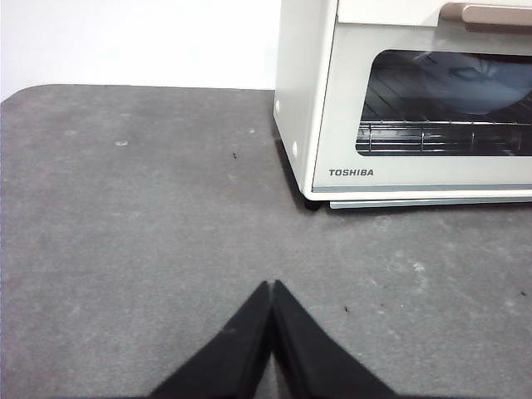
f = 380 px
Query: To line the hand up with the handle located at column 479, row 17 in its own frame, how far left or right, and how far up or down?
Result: 5.3 in to the right, 3.8 in up
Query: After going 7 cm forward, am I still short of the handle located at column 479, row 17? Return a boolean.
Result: True
